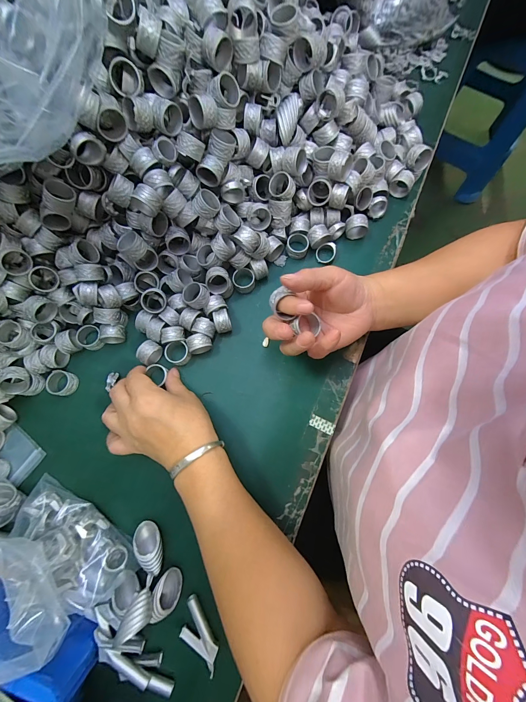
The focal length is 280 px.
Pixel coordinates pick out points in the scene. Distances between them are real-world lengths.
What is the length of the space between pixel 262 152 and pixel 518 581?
15.44 inches

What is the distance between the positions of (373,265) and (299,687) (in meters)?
0.386

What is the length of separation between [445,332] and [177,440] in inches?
9.44

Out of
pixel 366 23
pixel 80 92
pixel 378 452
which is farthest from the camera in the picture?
pixel 366 23

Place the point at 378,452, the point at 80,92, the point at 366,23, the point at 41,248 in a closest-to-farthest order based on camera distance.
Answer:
the point at 378,452, the point at 80,92, the point at 41,248, the point at 366,23

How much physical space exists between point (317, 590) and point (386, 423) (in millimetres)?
148

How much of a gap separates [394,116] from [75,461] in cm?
58.2

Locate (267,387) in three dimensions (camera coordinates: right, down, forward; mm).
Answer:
(5, 43, 334)

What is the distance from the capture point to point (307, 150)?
12.98 inches

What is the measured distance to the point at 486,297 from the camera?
0.664ft

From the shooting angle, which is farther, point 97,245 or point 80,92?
point 97,245

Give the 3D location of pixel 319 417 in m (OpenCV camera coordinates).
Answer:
(0.064, 0.076, 0.323)

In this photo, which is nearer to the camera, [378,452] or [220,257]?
[378,452]

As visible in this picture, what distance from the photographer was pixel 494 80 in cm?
92.6

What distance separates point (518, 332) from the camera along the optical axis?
169mm

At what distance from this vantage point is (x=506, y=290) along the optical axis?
0.191 metres

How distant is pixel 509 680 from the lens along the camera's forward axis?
0.330 feet

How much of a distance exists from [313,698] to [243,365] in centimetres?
26.0

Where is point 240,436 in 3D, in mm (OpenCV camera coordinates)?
(-26, 98, 323)

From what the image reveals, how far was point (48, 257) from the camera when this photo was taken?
1.052 ft

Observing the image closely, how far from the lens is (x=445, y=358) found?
213mm

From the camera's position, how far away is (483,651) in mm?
110

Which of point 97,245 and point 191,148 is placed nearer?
point 191,148
